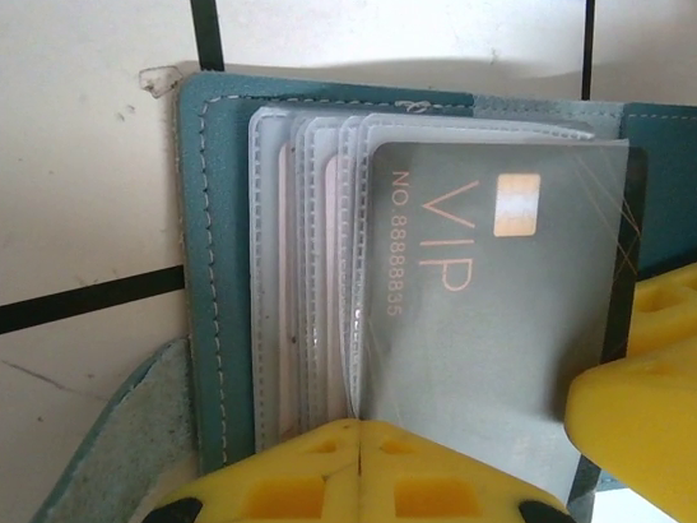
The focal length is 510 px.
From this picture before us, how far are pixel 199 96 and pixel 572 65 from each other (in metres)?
0.097

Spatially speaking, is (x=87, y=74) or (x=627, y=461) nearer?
(x=87, y=74)

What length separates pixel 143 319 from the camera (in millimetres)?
79

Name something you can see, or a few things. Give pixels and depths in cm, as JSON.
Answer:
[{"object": "grey card", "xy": [495, 324], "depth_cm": 9.2}, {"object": "holder", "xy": [215, 285], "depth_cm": 8.1}]

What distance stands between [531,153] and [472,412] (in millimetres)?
49

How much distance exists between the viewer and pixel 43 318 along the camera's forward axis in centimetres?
7.1

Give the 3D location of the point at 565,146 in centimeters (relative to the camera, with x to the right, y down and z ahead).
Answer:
(3.8, -2.0, 8.8)

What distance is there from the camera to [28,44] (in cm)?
6.4

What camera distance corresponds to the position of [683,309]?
0.104m

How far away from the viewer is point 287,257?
8.3 centimetres

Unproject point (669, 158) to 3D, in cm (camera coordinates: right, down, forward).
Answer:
(7.7, -2.5, 12.0)

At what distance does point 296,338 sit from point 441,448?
2.9cm

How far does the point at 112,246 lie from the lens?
7.5 cm

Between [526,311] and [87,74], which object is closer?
[87,74]

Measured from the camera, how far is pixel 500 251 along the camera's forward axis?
8.9cm

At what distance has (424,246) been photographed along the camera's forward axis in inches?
3.35

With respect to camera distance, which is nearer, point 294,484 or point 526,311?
point 294,484

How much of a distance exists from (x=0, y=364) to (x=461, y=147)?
7.6 centimetres
